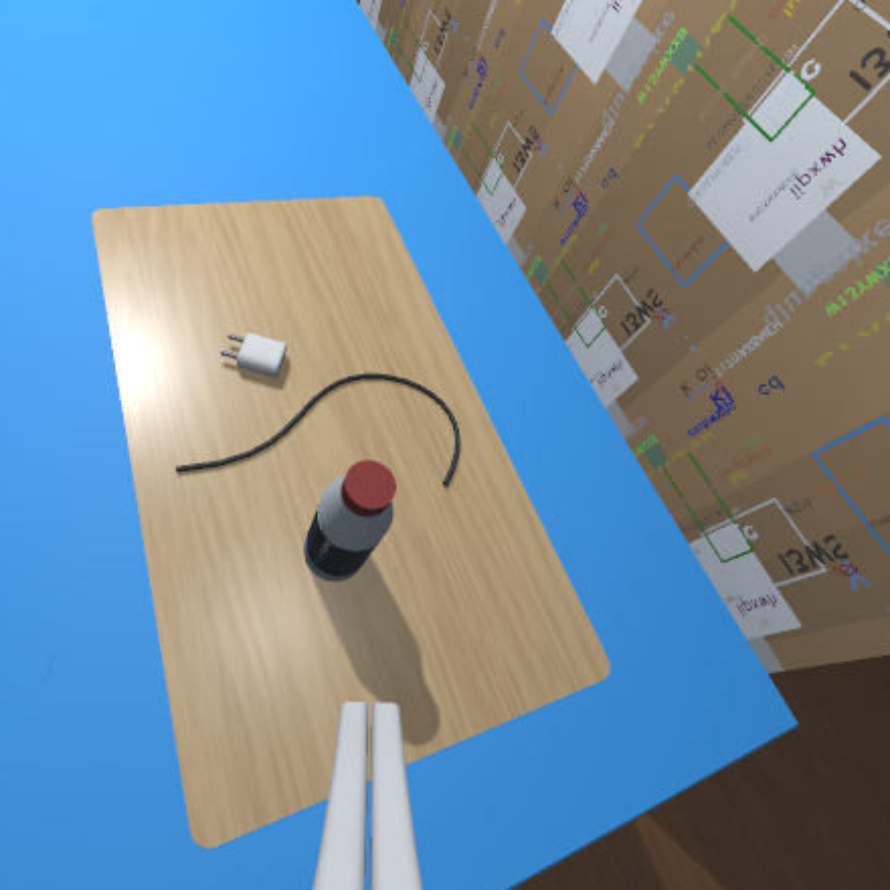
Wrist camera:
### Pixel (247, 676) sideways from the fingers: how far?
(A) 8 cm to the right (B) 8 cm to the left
(B)

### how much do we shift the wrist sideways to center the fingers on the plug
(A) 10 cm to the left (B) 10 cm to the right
(A)

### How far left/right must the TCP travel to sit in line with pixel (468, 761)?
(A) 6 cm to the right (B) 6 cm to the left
(A)

